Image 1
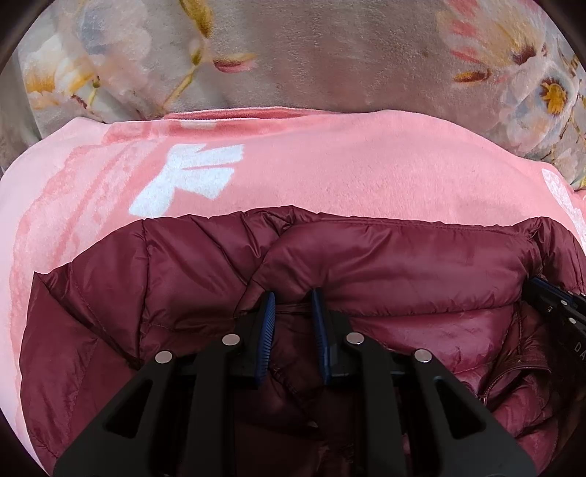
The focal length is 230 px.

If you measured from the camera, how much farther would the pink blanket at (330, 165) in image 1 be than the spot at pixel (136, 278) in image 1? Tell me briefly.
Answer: 68mm, approximately.
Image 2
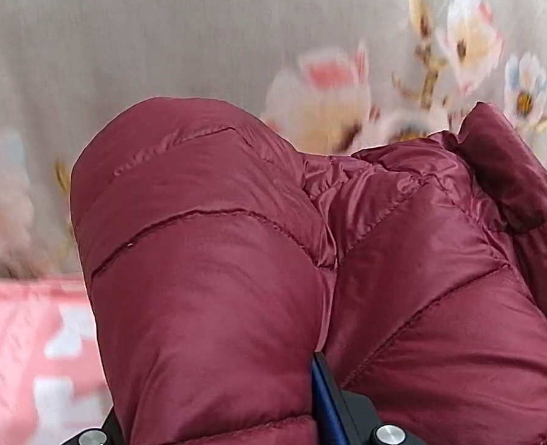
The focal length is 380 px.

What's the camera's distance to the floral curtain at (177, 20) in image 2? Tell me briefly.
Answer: Maybe 360mm.
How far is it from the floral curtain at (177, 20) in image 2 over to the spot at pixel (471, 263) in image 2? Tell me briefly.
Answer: About 370mm apart.
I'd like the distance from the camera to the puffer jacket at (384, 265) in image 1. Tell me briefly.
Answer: 105mm from the camera.
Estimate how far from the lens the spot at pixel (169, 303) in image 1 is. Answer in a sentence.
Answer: That's 98mm.
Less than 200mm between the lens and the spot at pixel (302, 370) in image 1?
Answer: Yep
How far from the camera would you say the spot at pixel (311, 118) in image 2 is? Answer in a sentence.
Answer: It's about 463mm away.
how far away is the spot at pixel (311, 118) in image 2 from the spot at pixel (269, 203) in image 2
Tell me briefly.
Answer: Looks like 360mm.
